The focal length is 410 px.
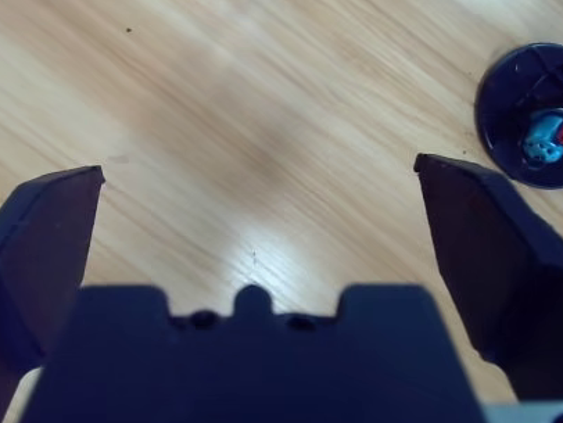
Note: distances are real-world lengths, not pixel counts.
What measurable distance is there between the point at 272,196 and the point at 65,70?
170 millimetres

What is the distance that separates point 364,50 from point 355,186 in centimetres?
10.2

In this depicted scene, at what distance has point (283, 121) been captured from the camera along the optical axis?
29.7 cm

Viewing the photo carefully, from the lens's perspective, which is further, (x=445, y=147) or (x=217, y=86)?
(x=445, y=147)

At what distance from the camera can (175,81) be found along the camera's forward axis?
285 millimetres

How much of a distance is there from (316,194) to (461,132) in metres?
0.120

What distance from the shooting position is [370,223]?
308mm

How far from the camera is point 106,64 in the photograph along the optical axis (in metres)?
0.277

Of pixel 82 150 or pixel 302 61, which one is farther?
pixel 302 61

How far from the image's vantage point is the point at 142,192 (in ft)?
0.926

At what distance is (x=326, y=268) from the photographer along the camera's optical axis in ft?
0.995

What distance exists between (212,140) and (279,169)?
0.171 ft

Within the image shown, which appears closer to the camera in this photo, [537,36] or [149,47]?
[149,47]

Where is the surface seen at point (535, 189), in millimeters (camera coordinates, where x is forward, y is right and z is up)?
(327, 193, 17)

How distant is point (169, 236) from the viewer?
286 mm

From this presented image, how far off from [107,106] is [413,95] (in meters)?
0.224

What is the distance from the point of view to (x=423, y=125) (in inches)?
12.34

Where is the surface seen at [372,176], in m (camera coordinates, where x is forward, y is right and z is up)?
(0.308, 0.067, 0.026)

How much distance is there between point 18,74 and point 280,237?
216 millimetres

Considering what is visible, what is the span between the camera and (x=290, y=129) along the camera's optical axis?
0.298 m

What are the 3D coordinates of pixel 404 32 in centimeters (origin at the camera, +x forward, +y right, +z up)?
(31.0, 9.2, 13.5)
